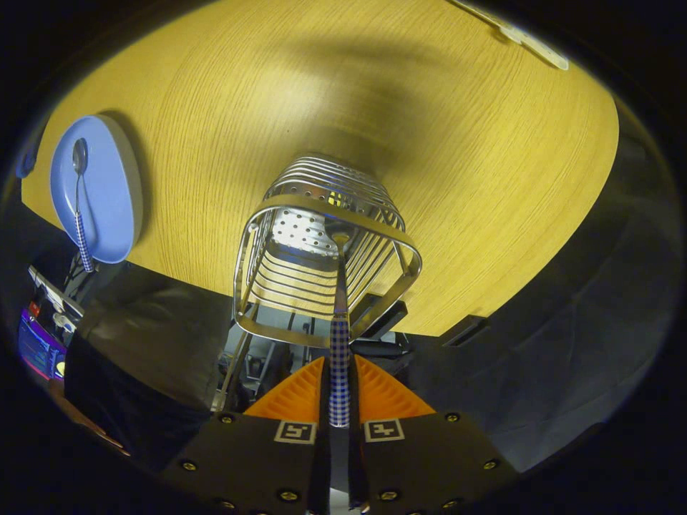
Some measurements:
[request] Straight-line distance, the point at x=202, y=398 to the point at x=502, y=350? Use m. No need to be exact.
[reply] 0.85 meters.
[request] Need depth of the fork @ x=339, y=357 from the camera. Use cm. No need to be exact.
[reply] 12 centimeters.
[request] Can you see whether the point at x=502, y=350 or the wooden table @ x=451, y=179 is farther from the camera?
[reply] The point at x=502, y=350.
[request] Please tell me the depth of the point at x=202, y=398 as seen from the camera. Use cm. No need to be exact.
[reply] 29 centimeters.
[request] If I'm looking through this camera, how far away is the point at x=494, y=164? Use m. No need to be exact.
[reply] 0.16 meters.
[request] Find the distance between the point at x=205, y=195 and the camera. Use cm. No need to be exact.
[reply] 18 centimeters.
